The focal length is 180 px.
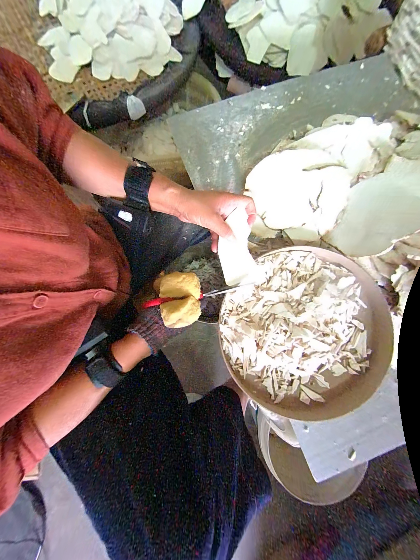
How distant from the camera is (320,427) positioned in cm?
35.5

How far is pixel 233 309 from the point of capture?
1.182 feet

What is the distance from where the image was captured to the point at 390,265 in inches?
13.14

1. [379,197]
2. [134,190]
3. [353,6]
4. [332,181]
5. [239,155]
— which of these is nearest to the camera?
[134,190]

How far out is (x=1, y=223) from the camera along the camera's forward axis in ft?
0.485

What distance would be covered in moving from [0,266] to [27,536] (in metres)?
1.085

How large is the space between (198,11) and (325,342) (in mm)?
1386

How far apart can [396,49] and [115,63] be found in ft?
2.961

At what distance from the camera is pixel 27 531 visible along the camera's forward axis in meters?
0.627

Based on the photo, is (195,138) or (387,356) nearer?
(387,356)

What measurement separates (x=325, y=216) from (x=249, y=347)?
0.286 metres

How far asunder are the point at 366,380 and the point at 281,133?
0.544 meters

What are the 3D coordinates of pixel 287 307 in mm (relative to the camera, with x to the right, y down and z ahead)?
(147, 52, 348)

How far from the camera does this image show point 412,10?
406 millimetres

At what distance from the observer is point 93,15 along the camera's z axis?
2.163 feet

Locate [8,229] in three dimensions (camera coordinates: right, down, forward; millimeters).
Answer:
(-168, -42, 154)

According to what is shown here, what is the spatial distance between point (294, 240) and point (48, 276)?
39.2cm

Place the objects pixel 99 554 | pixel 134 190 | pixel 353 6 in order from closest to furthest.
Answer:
1. pixel 134 190
2. pixel 99 554
3. pixel 353 6

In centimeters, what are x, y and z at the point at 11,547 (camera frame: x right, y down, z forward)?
(-65.4, 87.9, 60.7)

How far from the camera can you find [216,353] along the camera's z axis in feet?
2.686

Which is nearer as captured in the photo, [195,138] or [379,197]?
[379,197]

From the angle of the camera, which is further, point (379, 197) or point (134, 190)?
point (379, 197)

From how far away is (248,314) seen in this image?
0.359 meters
